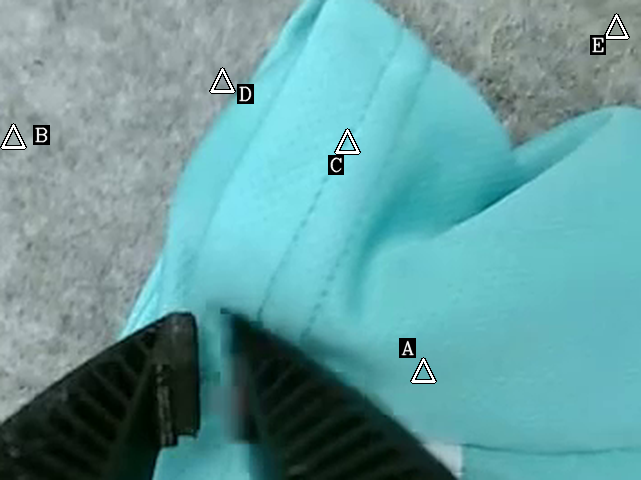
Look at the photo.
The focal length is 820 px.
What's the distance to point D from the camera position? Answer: Roughly 0.134 metres.
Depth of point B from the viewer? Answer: Maybe 0.127 metres.
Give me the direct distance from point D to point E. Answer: Around 0.070 metres.
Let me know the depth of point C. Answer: It's about 0.127 metres away.
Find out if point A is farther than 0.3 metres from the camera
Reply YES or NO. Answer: NO
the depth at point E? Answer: It's roughly 0.149 metres from the lens.
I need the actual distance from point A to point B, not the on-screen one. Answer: They're about 0.075 metres apart.
